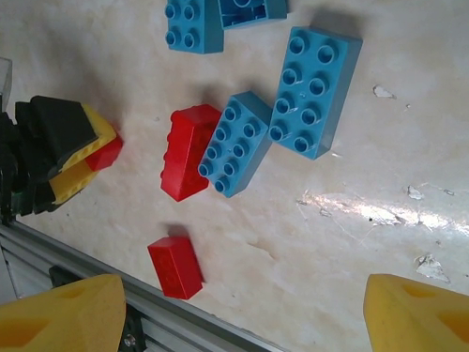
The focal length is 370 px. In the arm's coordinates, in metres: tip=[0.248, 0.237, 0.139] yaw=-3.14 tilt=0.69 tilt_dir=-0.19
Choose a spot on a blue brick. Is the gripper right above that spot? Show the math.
Blue brick: at (320, 62)
Going straight down, the gripper lands at: (400, 158)
Gap right in the picture: about -0.036 m
Gap up in the picture: about 0.048 m
Picture right, in the arm's axes = (cos(yaw), sin(yaw)) = (cos(-3.14), sin(-3.14)) = (-1.000, -0.002)
Picture up, in the arm's axes = (-sin(yaw), cos(yaw)) = (0.002, -1.000)
Move = gap right * picture right + gap up * picture up = -0.036 * (-1.000, -0.002) + 0.048 * (0.002, -1.000) = (0.036, -0.048) m
New position = tip + move = (0.248, 0.237) + (0.036, -0.048) = (0.284, 0.189) m
Distance to move = sqrt(0.036^2 + (-0.048)^2) = 0.060 m
Lined up (within 0.02 m)? 0.060 >= 0.02, so no
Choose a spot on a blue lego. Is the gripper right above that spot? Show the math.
Blue lego: at (238, 145)
Going straight down, the gripper lands at: (400, 158)
Gap right in the picture: about -0.086 m
Gap up in the picture: about -0.003 m
Picture right, in the arm's axes = (cos(yaw), sin(yaw)) = (cos(-3.14), sin(-3.14)) = (-1.000, -0.002)
Picture up, in the arm's axes = (-sin(yaw), cos(yaw)) = (0.002, -1.000)
Move = gap right * picture right + gap up * picture up = -0.086 * (-1.000, -0.002) + (-0.003) * (0.002, -1.000) = (0.086, 0.003) m
New position = tip + move = (0.248, 0.237) + (0.086, 0.003) = (0.334, 0.240) m
Distance to move = sqrt(0.086^2 + 0.003^2) = 0.086 m
Lined up (within 0.02 m)? 0.086 >= 0.02, so no
